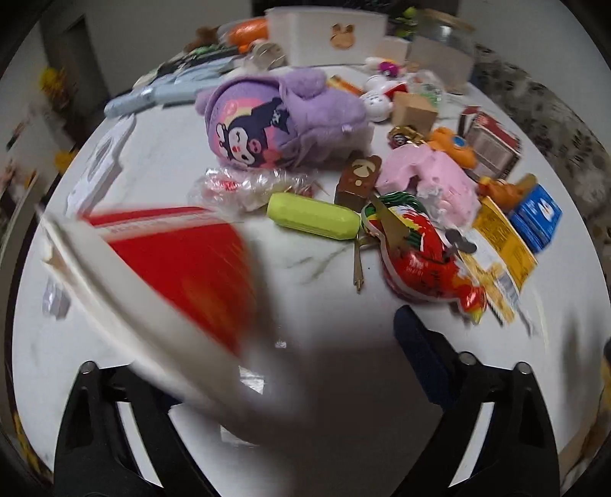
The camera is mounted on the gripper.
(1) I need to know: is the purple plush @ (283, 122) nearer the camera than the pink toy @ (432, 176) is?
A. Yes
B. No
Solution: A
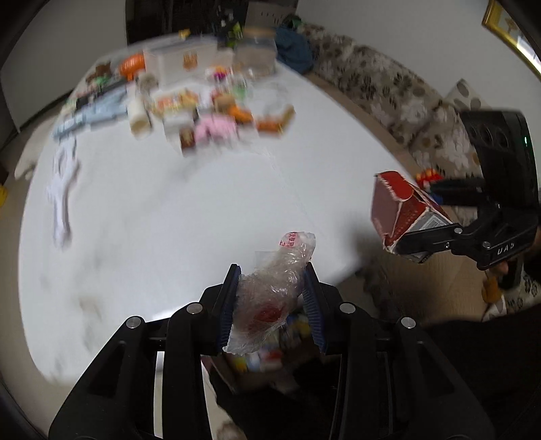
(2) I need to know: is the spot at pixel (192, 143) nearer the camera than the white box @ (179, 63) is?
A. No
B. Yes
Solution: B
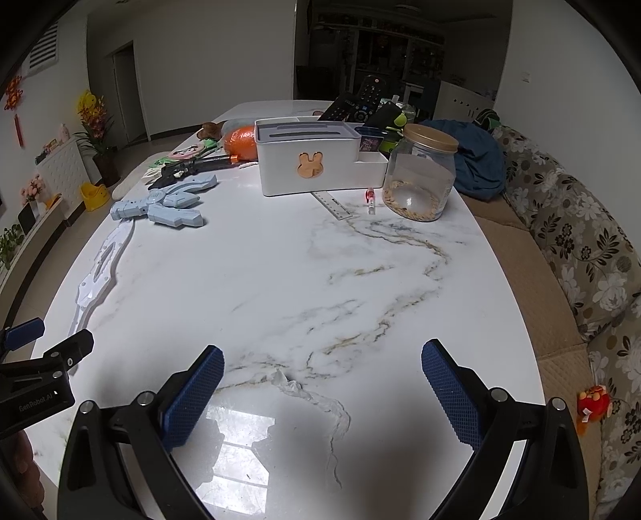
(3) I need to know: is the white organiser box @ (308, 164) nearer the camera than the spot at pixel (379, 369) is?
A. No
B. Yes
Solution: A
